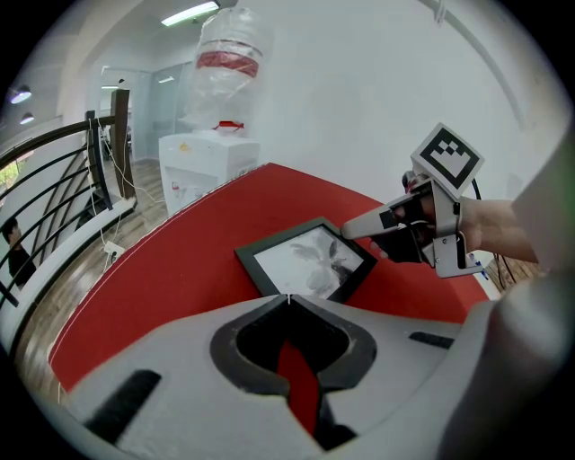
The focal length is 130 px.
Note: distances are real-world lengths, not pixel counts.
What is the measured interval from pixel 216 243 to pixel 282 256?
0.083 meters

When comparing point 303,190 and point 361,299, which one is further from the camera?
point 303,190

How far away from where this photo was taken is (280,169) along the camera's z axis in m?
0.556

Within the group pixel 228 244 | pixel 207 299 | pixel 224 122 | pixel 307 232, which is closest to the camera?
pixel 207 299

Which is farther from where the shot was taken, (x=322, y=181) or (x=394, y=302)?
(x=322, y=181)

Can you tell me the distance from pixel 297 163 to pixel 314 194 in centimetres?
29.6

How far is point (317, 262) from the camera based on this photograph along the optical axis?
0.162 metres

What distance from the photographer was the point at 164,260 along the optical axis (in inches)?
4.52

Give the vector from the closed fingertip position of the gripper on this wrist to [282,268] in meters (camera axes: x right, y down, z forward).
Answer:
(-0.013, -0.011, 0.034)

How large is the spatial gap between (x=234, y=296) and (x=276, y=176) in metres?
0.413

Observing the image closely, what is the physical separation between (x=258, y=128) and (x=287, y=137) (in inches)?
5.80

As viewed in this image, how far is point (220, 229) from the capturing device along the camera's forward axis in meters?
0.178

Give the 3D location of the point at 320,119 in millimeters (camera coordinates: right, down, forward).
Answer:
(143, -481, 489)

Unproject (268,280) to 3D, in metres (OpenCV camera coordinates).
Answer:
(-0.019, 0.051, 0.128)

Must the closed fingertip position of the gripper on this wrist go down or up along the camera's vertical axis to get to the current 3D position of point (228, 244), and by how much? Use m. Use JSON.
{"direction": "up", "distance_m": 0.034}

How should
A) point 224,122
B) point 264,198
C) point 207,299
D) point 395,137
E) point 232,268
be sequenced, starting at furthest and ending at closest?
point 395,137, point 224,122, point 264,198, point 232,268, point 207,299

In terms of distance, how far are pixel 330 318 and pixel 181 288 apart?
0.128 m

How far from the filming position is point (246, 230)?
0.193 meters

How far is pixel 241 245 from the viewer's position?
166 millimetres

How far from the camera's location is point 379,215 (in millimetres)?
137

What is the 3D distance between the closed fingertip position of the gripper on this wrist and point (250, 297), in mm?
46

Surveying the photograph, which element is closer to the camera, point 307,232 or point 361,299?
point 361,299

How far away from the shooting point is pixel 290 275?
0.140m

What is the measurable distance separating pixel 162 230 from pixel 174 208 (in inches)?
16.94

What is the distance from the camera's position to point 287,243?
0.577ft

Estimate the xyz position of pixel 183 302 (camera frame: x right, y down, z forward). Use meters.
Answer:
(-0.091, 0.064, 0.093)

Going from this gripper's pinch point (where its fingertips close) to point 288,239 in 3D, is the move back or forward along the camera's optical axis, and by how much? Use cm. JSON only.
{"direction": "forward", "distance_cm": 7.1}
